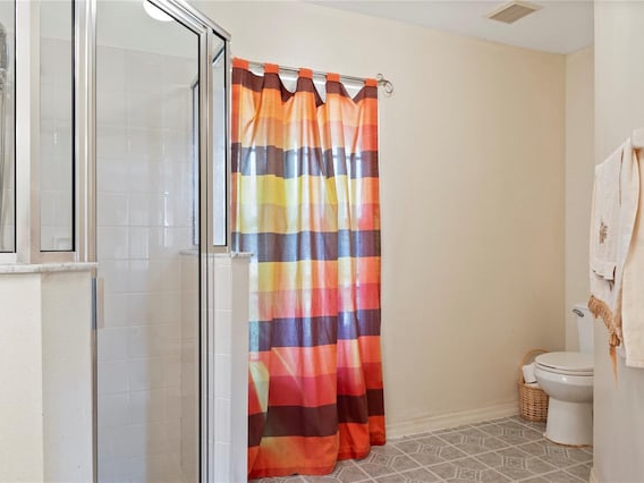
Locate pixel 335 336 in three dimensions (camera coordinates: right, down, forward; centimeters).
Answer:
(7, 49, 249)

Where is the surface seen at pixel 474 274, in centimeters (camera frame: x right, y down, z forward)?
(97, 21, 306)

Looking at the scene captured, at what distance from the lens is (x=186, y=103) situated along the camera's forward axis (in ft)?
6.23

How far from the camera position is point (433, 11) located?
2.69 metres

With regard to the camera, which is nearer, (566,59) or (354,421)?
(354,421)

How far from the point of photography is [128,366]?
1.71 m

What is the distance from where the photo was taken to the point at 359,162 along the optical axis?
8.61ft

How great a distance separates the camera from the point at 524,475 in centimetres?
232

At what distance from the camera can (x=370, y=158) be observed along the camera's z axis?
262cm

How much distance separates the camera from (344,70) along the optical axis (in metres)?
2.68

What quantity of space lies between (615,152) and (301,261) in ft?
4.69

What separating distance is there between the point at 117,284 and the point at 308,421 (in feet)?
4.05

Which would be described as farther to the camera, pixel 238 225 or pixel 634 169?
pixel 238 225

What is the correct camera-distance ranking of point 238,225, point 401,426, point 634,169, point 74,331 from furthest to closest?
1. point 401,426
2. point 238,225
3. point 634,169
4. point 74,331

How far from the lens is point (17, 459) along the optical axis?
103cm

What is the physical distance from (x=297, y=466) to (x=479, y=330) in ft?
4.73

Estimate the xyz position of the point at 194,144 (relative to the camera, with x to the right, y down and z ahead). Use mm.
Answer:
(-506, -384, 1880)

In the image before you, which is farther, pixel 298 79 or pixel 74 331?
pixel 298 79

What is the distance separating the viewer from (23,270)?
102 centimetres

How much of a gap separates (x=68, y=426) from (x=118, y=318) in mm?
592

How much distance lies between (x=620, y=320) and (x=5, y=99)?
6.46 feet

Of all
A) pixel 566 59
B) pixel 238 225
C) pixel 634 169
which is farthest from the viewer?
pixel 566 59

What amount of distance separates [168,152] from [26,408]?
1.14 meters
